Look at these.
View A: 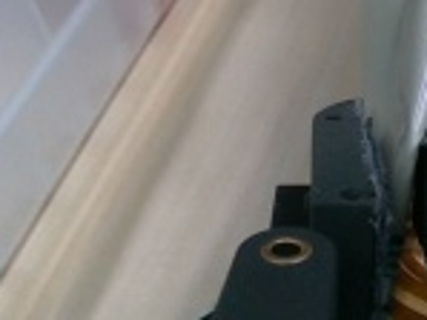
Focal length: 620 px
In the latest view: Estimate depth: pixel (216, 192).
about 20.2 cm
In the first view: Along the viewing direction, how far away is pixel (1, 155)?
about 16.7 cm
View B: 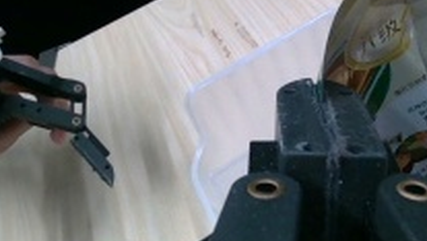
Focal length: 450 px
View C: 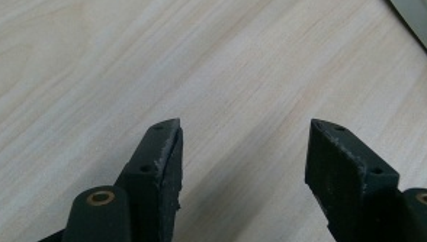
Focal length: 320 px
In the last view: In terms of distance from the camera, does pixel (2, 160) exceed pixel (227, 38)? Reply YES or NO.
NO
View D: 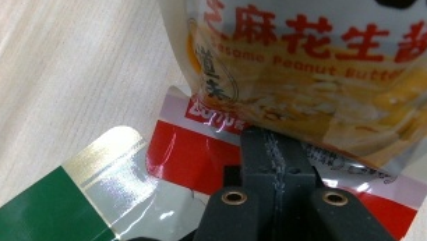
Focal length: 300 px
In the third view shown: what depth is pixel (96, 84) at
about 14.0 cm
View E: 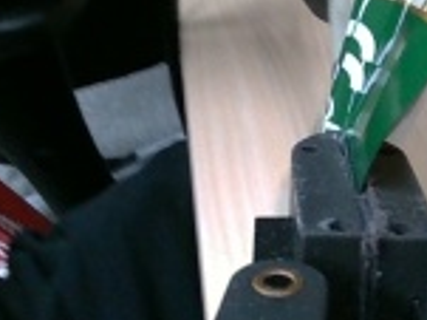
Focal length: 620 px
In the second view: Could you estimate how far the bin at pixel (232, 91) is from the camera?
about 27.1 cm
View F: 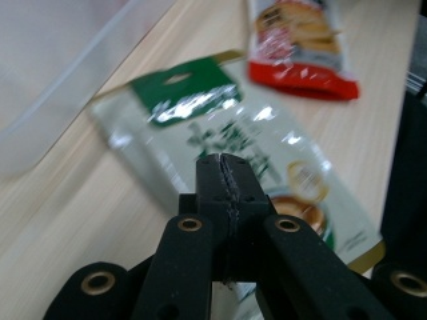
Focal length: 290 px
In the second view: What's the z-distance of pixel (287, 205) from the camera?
about 6.7 cm
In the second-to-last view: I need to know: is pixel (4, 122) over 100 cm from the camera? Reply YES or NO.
NO
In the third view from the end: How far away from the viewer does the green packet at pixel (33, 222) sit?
about 10.1 cm
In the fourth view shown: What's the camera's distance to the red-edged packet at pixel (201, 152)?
about 9.6 cm
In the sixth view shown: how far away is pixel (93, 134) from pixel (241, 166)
about 11.5 cm
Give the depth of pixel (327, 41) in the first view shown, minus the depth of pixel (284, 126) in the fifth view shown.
-5.7 cm
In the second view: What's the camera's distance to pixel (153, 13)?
about 51.5 cm
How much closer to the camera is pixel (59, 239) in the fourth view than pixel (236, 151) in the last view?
9.1 cm
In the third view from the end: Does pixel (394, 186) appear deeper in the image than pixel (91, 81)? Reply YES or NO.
NO
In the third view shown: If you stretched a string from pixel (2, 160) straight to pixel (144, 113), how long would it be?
about 5.8 cm
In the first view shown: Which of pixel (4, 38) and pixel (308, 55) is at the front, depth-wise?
pixel (4, 38)
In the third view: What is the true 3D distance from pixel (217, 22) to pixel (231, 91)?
about 3.8 cm
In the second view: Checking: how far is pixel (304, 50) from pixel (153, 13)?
about 28.5 cm
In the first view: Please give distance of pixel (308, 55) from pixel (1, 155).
about 11.4 cm
